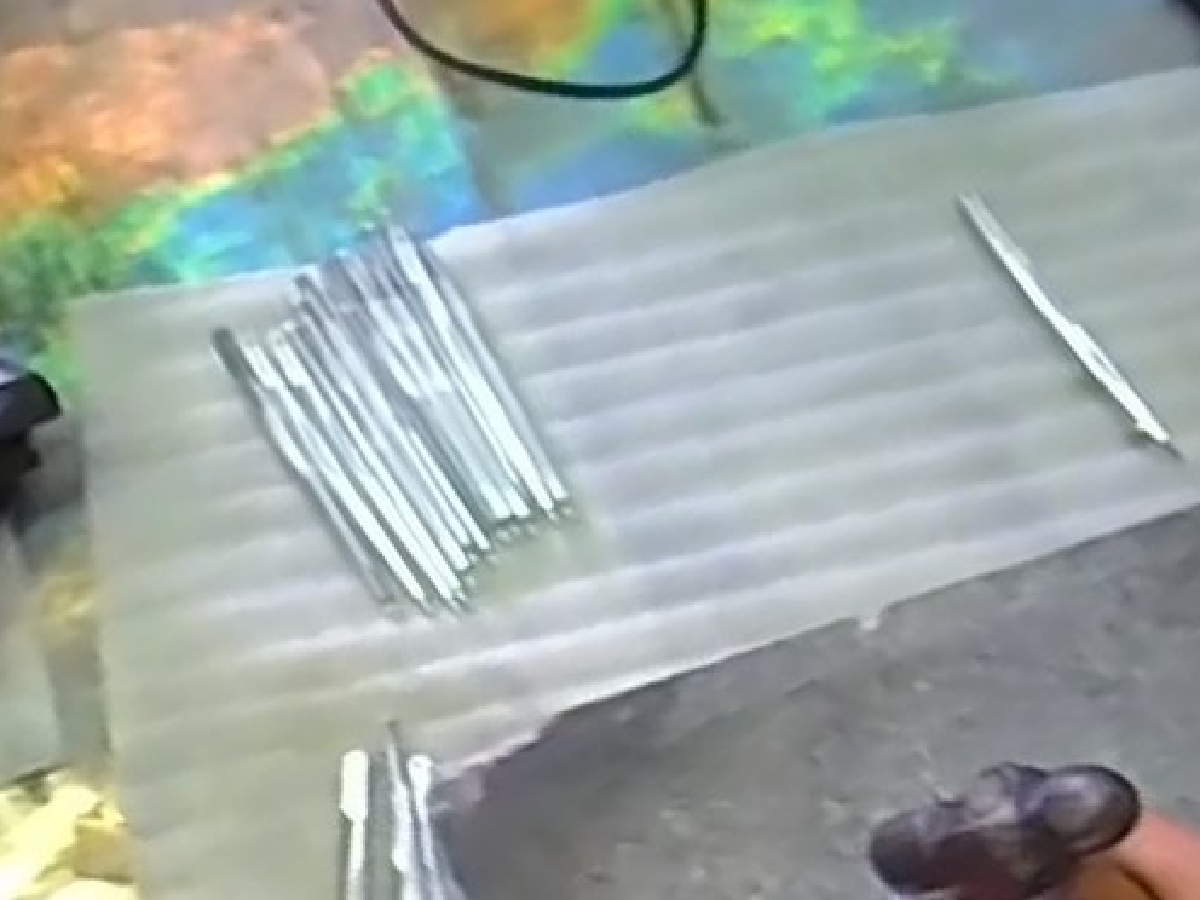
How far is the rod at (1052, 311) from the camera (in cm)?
51.4
